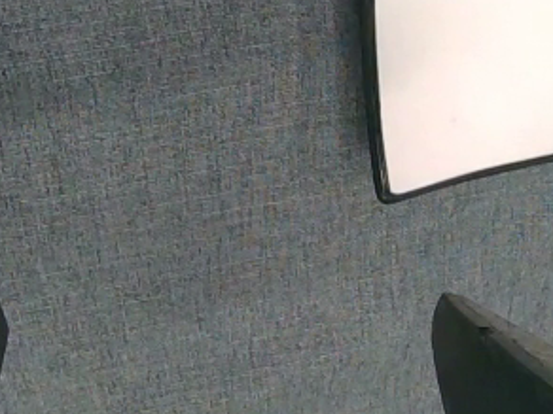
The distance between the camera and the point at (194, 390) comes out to 260 millimeters.
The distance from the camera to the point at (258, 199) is 236 millimeters.
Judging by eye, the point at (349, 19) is 221 millimeters from the camera.
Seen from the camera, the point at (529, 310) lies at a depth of 299 millimeters.
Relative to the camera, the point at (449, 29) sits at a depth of 224 millimeters.
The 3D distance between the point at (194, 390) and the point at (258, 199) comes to 75 millimeters.
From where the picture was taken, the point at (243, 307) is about 252 millimeters away.
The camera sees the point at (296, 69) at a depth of 222 millimeters.
